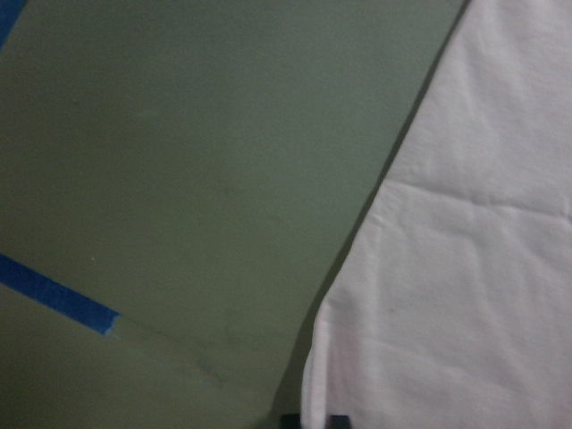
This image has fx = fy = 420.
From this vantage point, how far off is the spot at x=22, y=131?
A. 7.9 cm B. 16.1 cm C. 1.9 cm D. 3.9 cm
B.

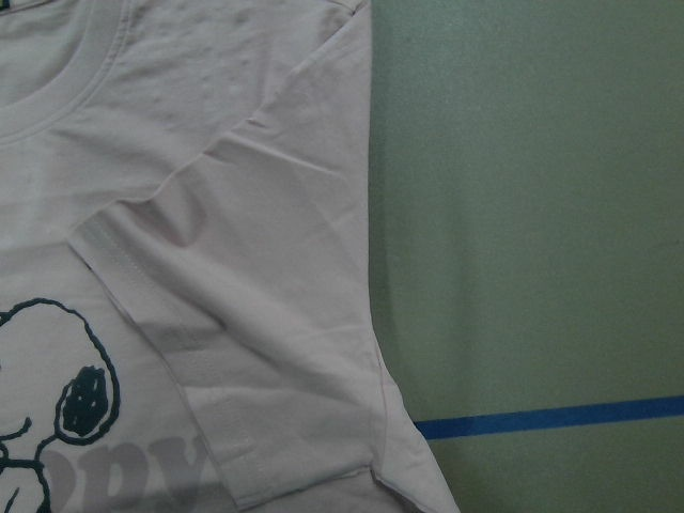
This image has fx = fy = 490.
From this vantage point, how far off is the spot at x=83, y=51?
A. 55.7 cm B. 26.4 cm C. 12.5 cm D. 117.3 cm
B.

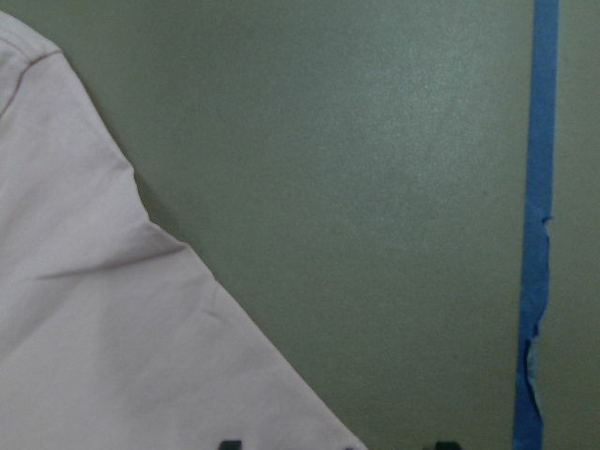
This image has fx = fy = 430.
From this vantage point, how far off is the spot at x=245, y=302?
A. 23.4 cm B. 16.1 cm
B.

